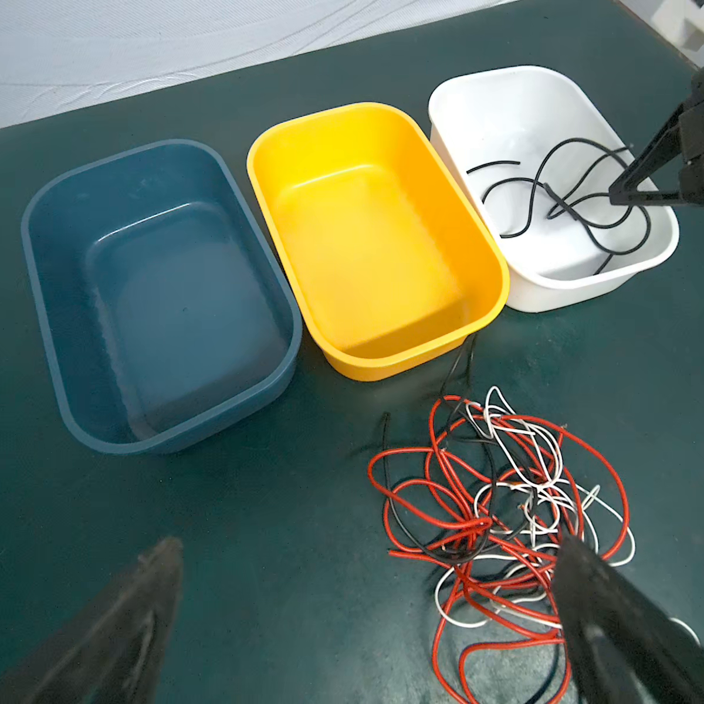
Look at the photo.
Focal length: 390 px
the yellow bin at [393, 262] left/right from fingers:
26 millimetres to the right
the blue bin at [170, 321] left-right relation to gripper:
left
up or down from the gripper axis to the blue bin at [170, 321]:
down
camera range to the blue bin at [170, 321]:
346 millimetres
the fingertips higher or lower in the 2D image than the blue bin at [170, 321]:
lower
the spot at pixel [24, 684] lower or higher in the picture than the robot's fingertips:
lower
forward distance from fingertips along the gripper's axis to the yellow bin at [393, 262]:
308 millimetres
